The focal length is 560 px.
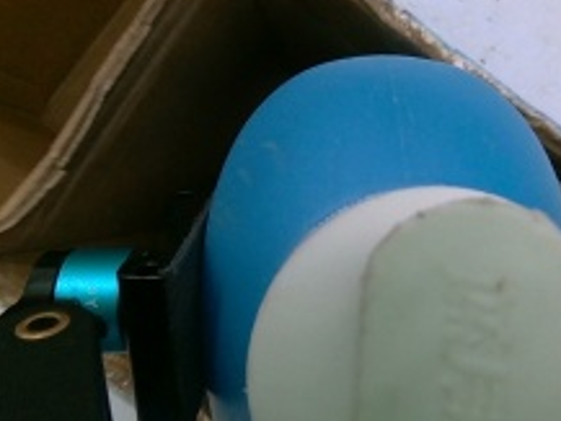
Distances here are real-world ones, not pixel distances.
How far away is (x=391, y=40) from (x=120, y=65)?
6.1 centimetres

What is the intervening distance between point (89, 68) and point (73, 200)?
167 mm

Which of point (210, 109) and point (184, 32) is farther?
point (210, 109)

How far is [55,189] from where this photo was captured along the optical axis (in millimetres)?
134

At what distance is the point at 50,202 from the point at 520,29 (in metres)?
0.233

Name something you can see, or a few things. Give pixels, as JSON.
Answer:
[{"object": "bottle", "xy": [389, 195]}]

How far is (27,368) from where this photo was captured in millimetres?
67

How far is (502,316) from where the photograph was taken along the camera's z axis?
56 mm

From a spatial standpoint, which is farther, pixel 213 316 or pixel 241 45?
pixel 241 45

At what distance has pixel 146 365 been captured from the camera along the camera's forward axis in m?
0.082

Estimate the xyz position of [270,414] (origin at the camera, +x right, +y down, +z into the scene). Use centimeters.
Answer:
(-0.1, 2.3, 6.3)

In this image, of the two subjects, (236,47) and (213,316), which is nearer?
(213,316)

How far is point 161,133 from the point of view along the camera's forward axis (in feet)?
0.546

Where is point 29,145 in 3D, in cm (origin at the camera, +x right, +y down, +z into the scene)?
(-10.4, -2.7, 24.3)

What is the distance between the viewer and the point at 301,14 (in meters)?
0.157

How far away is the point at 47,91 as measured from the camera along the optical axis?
0.286 metres

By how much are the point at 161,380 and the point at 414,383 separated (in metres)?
0.042

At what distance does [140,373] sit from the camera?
83 mm
